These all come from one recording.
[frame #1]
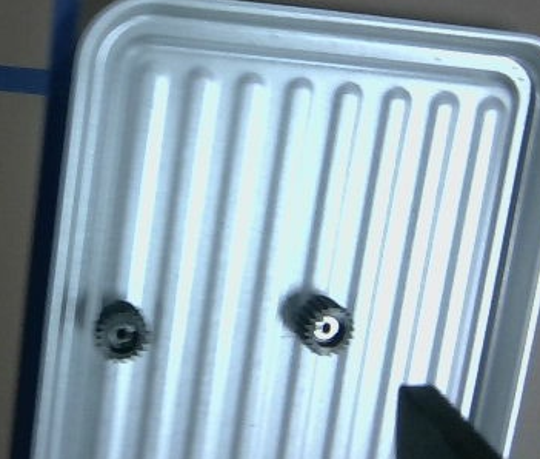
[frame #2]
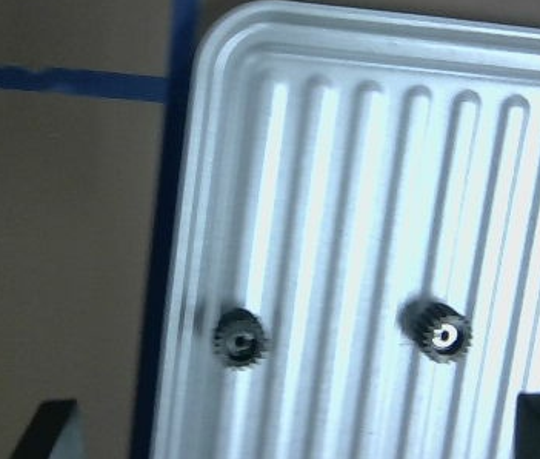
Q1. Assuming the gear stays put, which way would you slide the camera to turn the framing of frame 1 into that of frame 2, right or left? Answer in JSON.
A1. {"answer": "left"}

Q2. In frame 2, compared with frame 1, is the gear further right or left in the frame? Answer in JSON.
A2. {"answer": "right"}

